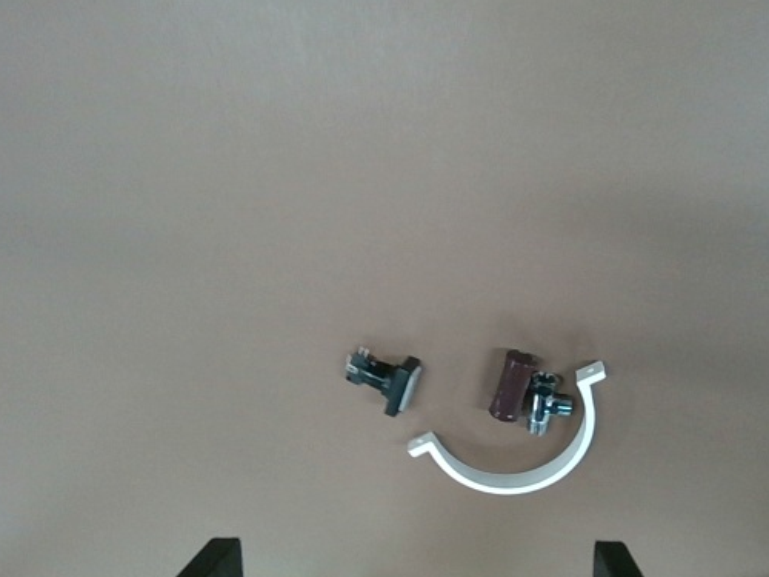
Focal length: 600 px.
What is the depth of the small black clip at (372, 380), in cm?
55.8
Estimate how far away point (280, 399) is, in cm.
58.2
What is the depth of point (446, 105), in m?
0.472
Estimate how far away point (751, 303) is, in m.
0.514
